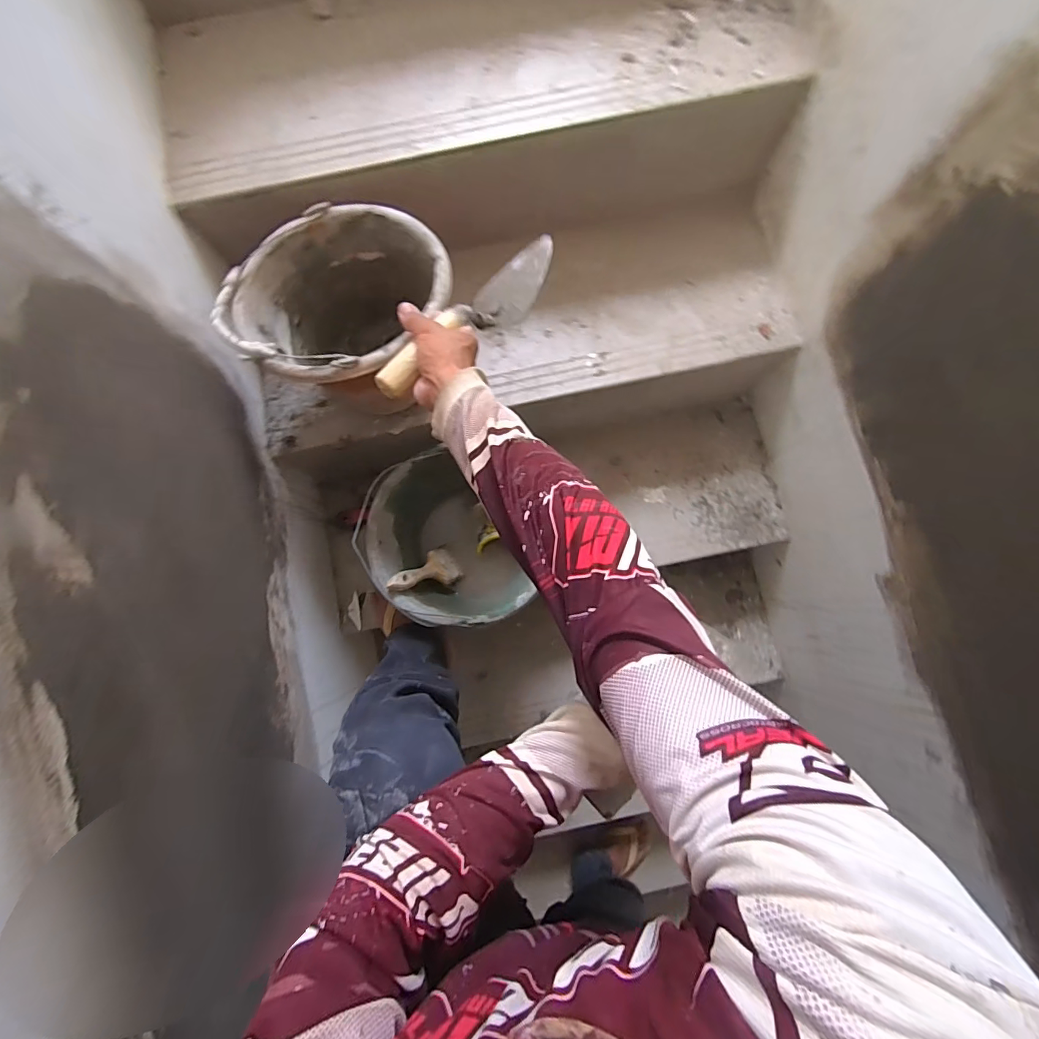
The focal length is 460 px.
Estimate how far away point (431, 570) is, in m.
0.714
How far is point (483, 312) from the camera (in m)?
0.505
